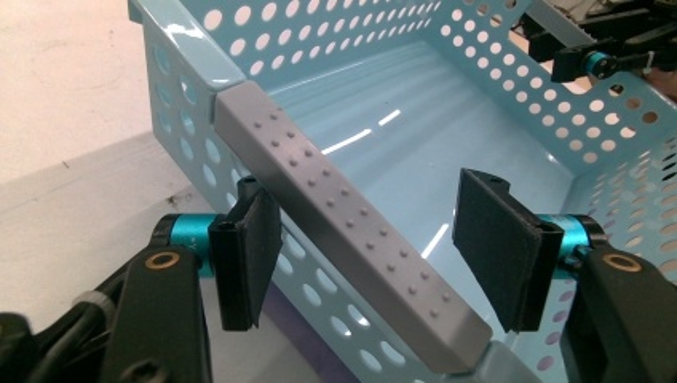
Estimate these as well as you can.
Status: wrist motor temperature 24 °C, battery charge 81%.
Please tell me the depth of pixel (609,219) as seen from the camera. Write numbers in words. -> Twenty-two centimetres
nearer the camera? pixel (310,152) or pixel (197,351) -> Pixel (197,351)
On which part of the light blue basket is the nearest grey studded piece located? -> On its rim
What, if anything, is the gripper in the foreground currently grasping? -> Nothing; its jaws are open
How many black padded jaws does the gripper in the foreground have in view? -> There are two black padded jaws in view.
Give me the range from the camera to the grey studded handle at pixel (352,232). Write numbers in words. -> Seven centimetres
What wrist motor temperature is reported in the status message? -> 24 °C
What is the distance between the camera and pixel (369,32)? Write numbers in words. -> Twenty-eight centimetres
